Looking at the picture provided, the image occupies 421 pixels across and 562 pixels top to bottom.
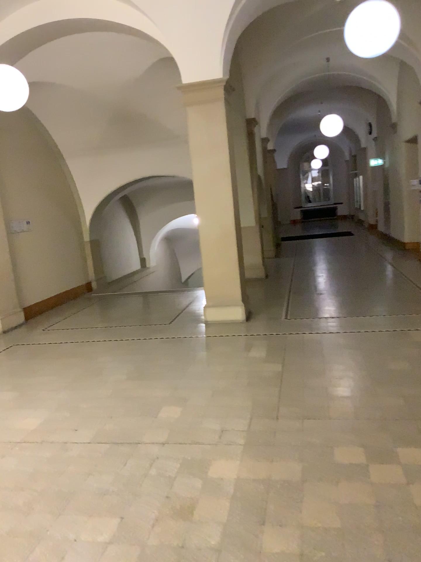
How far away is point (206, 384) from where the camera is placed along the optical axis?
442 cm

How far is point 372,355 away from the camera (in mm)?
4680

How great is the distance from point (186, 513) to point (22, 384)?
2.92 metres

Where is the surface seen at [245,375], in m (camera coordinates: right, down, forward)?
(0.35, 0.98, 4.53)

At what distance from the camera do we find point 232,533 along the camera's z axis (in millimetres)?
2408

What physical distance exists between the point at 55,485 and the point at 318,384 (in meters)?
2.30

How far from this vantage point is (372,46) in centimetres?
432

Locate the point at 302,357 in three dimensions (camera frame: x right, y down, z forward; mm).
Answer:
(962, 857, 4801)

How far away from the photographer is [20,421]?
13.1ft

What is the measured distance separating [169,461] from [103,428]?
80cm

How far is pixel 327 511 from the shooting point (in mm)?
2502

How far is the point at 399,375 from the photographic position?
4184 millimetres

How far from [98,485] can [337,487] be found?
147 centimetres

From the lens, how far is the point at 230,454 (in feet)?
10.3

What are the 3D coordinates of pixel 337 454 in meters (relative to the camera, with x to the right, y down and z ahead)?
(0.84, 1.17, 3.03)

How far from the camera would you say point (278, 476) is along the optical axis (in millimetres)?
2854
